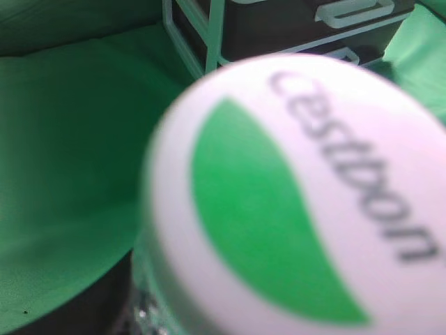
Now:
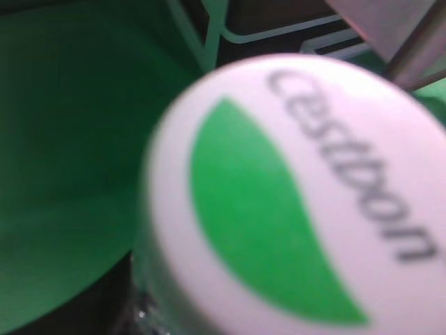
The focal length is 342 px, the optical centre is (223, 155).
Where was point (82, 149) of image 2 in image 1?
[96, 167]
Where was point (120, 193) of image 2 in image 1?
[131, 206]
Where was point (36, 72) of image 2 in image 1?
[55, 102]
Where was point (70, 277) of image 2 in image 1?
[87, 282]
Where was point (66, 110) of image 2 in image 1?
[82, 134]
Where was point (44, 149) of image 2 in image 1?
[62, 169]
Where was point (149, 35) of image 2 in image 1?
[155, 65]
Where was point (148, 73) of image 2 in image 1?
[154, 99]
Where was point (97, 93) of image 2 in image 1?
[109, 118]
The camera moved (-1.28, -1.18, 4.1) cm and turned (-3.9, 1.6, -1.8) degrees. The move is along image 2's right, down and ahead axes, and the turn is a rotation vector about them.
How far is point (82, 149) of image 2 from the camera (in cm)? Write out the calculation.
Match in image 1: (96, 167)
Lens distortion: small
Without the rotation = (96, 167) rotated by (3.9, -1.6, 1.8) degrees = (85, 140)
Shift in y = 140 - 149 = -9 px, too small to triangulate
Depth by eye ≈ 40.3 cm
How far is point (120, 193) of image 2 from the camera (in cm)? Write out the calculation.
Match in image 1: (131, 206)
Lens distortion: small
Without the rotation = (131, 206) rotated by (3.9, -1.6, 1.8) degrees = (120, 180)
Shift in y = 180 - 193 = -13 px
Pixels from centre = 180 - 155 = 25 px
Depth = (focal length · move down - pixels from centre · move ahead) / shift = (342 · (-1.18) - 25 · 4.1) / (-13) = (-403.56 - 102.5) / (-13) = -506.06 / (-13) = 38.9 cm
